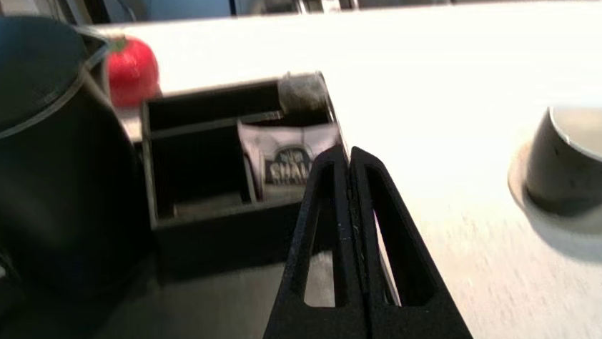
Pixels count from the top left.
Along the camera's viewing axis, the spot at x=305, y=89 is 0.378 m out.
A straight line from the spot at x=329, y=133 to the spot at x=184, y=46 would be 0.277 m long.
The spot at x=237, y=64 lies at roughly 0.545 m from the camera.
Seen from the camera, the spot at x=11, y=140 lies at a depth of 0.255 m.
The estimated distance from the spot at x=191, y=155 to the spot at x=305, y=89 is 0.114 m.
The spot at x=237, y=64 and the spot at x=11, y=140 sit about 0.320 m from each other.
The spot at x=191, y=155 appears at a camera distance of 0.403 m.
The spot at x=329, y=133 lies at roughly 0.376 m from the camera.
